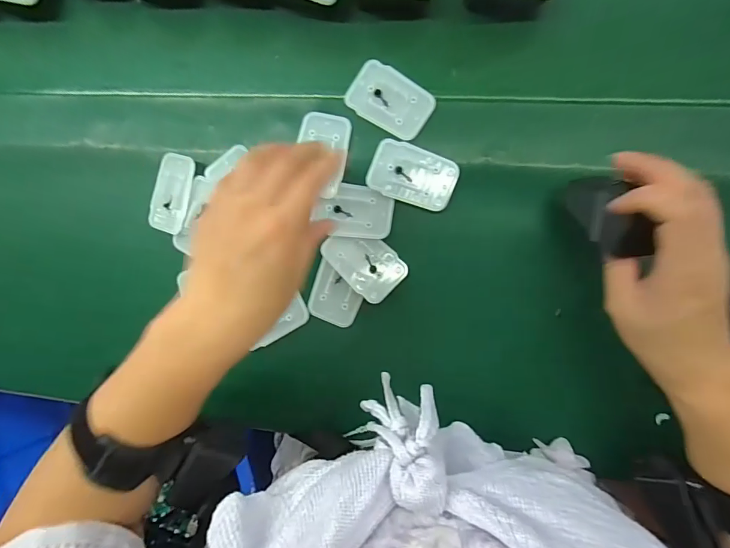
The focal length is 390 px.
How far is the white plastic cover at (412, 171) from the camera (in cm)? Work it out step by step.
Edges: (371, 160), (453, 191)
True size: about 7.1 cm
Size in pixels = sqrt((453 - 371)^2 + (191 - 160)^2) = 88 px
Depth = focal length * true size / size in pixels = 390 * 7.1 / 88 = 31.5 cm
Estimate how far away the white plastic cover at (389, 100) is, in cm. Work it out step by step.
Edges: (354, 78), (425, 124)
True size: about 6.9 cm
Size in pixels = sqrt((425 - 354)^2 + (124 - 78)^2) = 85 px
Depth = focal length * true size / size in pixels = 390 * 6.9 / 85 = 31.7 cm
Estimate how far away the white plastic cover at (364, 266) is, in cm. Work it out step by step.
Edges: (329, 237), (387, 295)
True size: about 7.0 cm
Size in pixels = sqrt((387 - 329)^2 + (295 - 237)^2) = 82 px
Depth = focal length * true size / size in pixels = 390 * 7.0 / 82 = 33.3 cm
